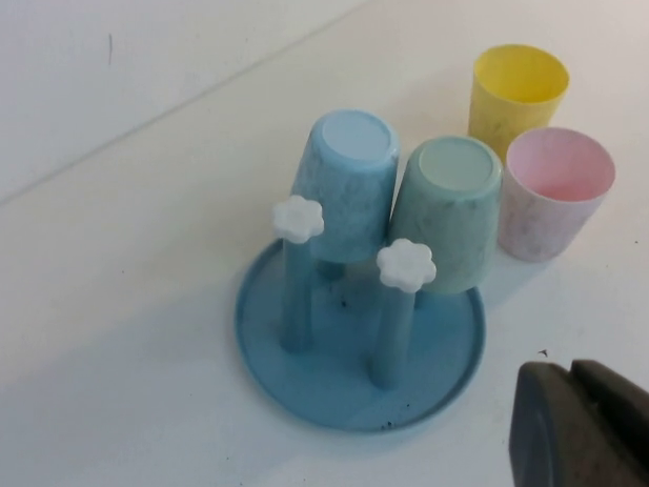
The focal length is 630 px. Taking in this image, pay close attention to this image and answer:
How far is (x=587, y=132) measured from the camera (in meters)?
0.603

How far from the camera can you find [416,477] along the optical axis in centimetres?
41.5

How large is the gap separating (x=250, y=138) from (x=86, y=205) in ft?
0.529

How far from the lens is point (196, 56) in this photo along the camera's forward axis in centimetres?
61.7

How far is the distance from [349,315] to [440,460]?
0.123 meters

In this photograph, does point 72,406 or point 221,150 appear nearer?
point 72,406

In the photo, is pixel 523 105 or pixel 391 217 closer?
pixel 391 217

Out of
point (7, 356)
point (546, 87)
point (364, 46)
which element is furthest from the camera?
point (364, 46)

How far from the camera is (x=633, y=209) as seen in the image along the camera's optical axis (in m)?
0.547

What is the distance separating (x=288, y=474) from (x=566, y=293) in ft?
0.832

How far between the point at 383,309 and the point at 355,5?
0.468 meters

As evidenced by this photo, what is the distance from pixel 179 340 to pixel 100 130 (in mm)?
234

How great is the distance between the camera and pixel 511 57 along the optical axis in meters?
0.555

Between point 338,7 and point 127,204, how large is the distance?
339mm

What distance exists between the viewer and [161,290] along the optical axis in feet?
1.652

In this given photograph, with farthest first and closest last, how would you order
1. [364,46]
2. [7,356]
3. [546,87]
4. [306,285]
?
1. [364,46]
2. [546,87]
3. [7,356]
4. [306,285]

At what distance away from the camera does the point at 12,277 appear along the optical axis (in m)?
0.513

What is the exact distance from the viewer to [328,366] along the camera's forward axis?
1.507ft

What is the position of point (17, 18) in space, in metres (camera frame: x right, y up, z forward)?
(-0.230, 0.169, 0.473)

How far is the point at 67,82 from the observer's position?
1.763ft

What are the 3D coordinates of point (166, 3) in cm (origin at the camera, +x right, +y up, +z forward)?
(-13.9, 21.1, 55.7)

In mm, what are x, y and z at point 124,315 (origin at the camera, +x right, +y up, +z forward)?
(-155, -56, 491)

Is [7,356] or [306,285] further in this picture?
[7,356]
